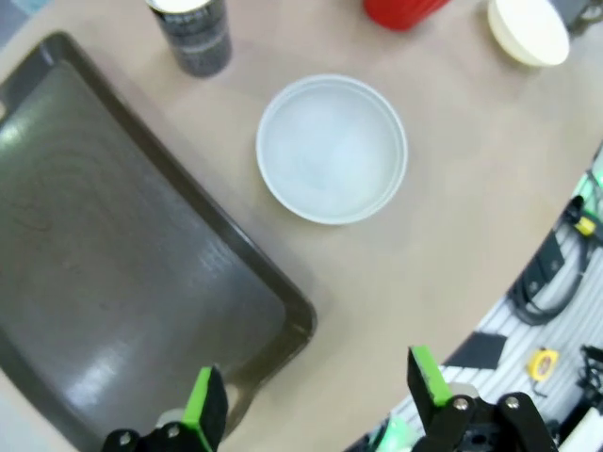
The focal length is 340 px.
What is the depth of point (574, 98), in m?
0.384
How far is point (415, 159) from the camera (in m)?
0.318
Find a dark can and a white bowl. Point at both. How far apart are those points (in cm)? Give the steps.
Dark can: at (193, 24), depth: about 18.7 cm
White bowl: at (332, 143), depth: about 26.7 cm
Gap in the image plane: about 11.5 cm
Depth gap = 26.7 - 18.7 = 8.0 cm
Distance = sqrt(gap in the image plane^2 + depth gap^2) = sqrt(11.5^2 + 8.0^2) = 14.0 cm
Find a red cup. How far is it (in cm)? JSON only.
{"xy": [397, 14], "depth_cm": 25.9}
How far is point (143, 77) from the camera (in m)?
0.259
